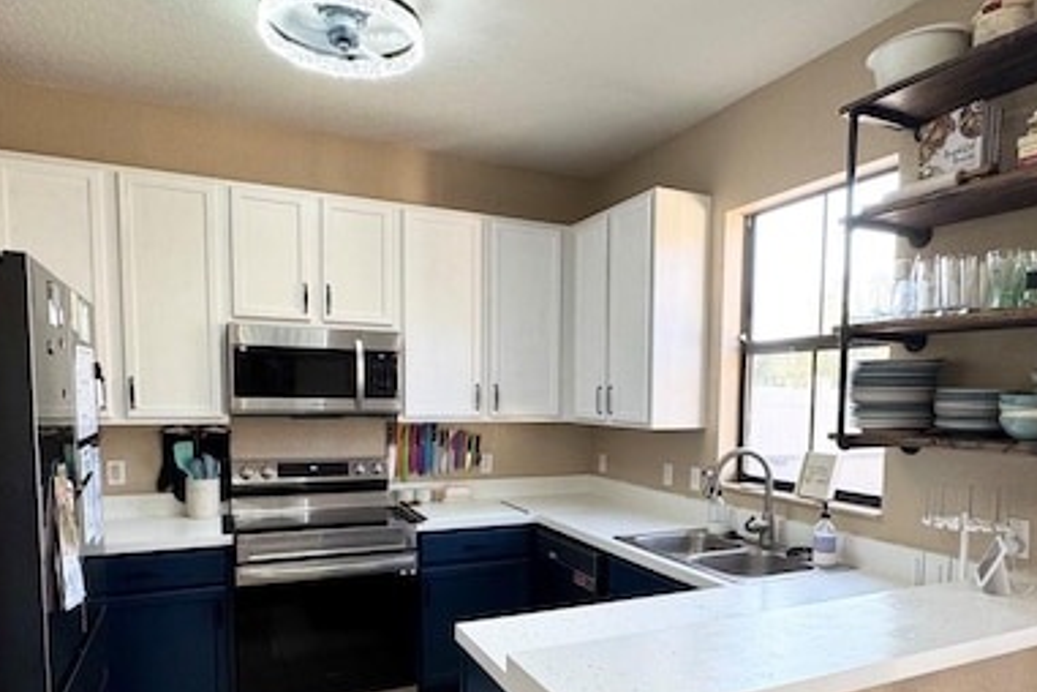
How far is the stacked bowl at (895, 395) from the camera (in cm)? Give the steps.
Edge pixels: (849, 393), (936, 393)
Real size: about 24.6 cm
Apparent size = 936 - 849 = 87 px
Focal length: about 710 px
Distance = focal length * real size / apparent size = 710 * 24.6 / 87 = 200.8 cm
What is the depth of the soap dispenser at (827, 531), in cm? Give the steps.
Edge pixels: (826, 503), (824, 568)
Real size: about 22.8 cm
Apparent size = sqrt((826 - 824)^2 + (568 - 503)^2) = 65 px
Distance = focal length * real size / apparent size = 710 * 22.8 / 65 = 249.0 cm
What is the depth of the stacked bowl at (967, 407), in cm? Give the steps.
Edge pixels: (933, 410), (999, 410)
Real size: about 17.0 cm
Apparent size = 999 - 933 = 66 px
Distance = focal length * real size / apparent size = 710 * 17.0 / 66 = 182.9 cm
